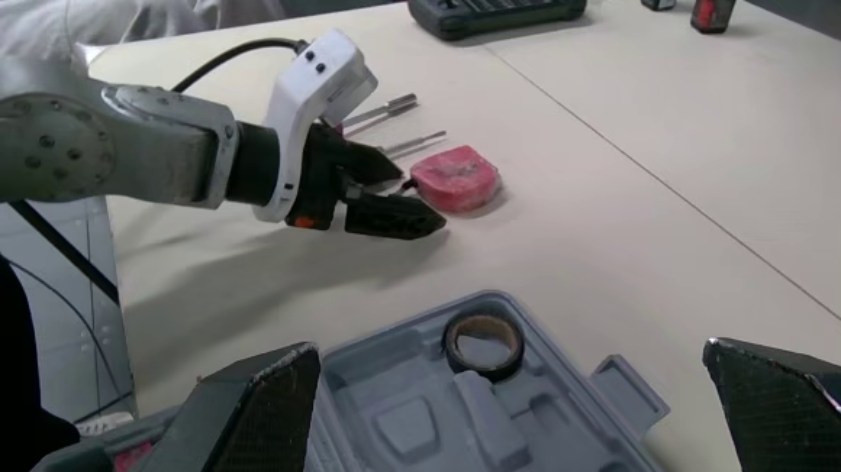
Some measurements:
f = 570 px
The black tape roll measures 4.5 centimetres across.
